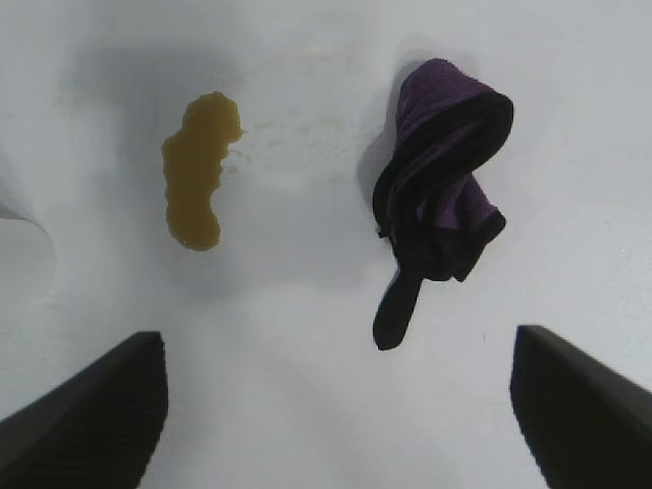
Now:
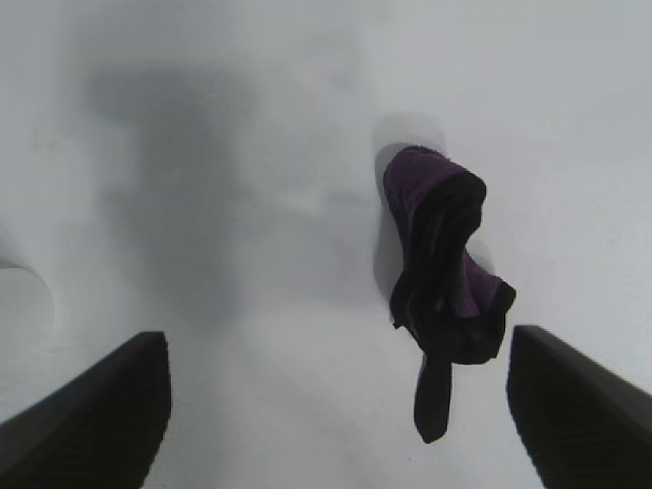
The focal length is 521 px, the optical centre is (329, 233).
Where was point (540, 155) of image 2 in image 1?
[559, 171]
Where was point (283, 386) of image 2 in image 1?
[281, 367]
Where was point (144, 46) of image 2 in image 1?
[183, 17]
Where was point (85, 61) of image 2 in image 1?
[120, 24]
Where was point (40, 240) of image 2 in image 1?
[52, 196]
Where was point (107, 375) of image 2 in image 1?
on the gripper
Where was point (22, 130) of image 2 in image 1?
[48, 84]
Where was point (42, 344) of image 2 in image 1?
[41, 300]
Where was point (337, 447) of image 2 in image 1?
[327, 432]
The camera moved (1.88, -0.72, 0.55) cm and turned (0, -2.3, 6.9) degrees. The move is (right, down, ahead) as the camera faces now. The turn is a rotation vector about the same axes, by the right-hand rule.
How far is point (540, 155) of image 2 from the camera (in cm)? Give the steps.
In image 1: (559, 171)
Lens distortion: small
Without the rotation = (559, 171) rotated by (0, 2.3, -6.9) degrees = (575, 141)
Shift in x = 575 - 540 = 35 px
Pixels from centre = 575 - 329 = 246 px
Depth = (focal length × move right - pixels from centre × move ahead) / shift = (521 × 1.88 - 246 × 0.55) / 35 = (979.48 - 135.3) / 35 = 844.18 / 35 = 24.1 cm
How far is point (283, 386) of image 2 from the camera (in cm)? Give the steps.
In image 1: (281, 367)
Lens distortion: small
Without the rotation = (281, 367) rotated by (0, 2.3, -6.9) degrees = (318, 370)
Shift in x = 318 - 283 = 35 px
Pixels from centre = 318 - 329 = -11 px
Depth = (focal length × move right - pixels from centre × move ahead) / shift = (521 × 1.88 - (-11) × 0.55) / 35 = (979.48 - (-6.05)) / 35 = 985.53 / 35 = 28.2 cm
